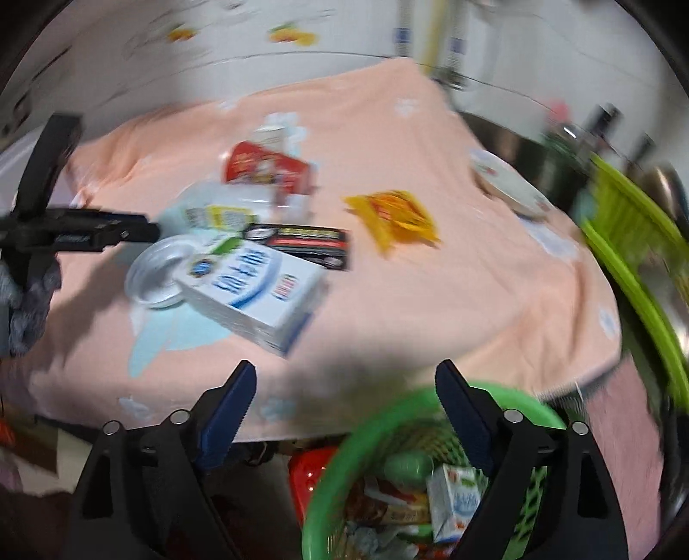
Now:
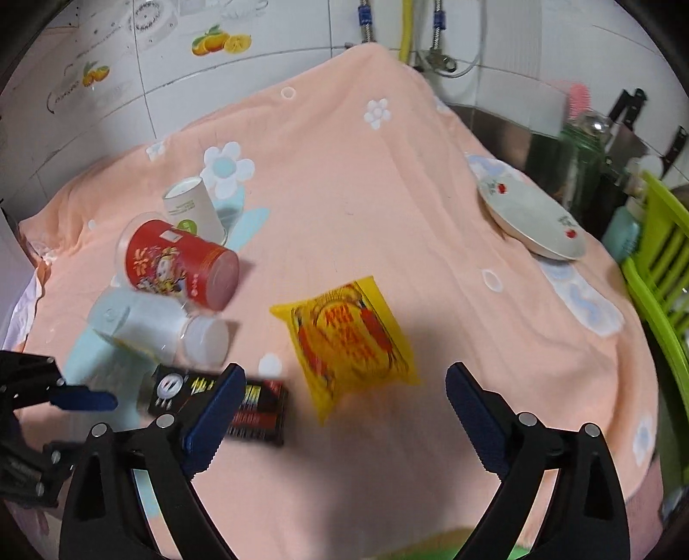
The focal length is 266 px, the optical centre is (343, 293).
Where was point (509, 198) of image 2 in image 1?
[496, 178]
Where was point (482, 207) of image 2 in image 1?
[475, 178]
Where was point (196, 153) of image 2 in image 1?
[260, 115]
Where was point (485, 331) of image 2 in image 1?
[477, 234]
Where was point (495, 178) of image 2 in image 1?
[484, 163]
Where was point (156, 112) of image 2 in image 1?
[230, 78]
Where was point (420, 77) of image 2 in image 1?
[437, 88]
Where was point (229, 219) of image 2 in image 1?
hidden
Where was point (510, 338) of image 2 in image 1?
[494, 241]
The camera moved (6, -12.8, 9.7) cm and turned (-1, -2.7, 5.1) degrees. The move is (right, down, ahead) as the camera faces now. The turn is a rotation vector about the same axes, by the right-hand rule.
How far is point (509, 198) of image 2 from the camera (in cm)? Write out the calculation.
In image 1: (496, 178)
Lens distortion: too large to triangulate
Estimated depth ≈ 33.3 cm
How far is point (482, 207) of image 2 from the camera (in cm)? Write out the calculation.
In image 1: (475, 178)
Lens distortion: too large to triangulate
Estimated depth ≈ 30.8 cm
